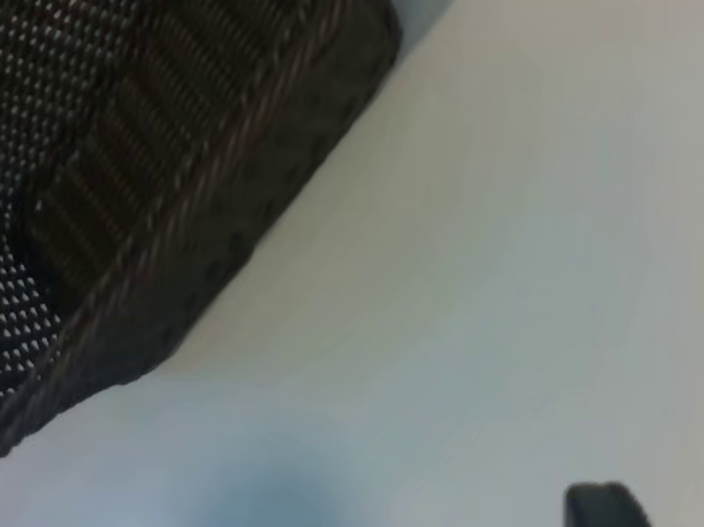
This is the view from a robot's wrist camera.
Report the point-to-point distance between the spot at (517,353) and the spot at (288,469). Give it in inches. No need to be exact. about 5 inches
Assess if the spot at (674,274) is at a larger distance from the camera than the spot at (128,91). nope
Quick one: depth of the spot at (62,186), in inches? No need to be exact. about 20 inches
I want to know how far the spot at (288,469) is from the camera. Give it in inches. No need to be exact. about 16 inches
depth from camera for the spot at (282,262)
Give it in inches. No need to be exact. about 17 inches
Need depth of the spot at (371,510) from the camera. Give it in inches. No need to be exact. about 15 inches
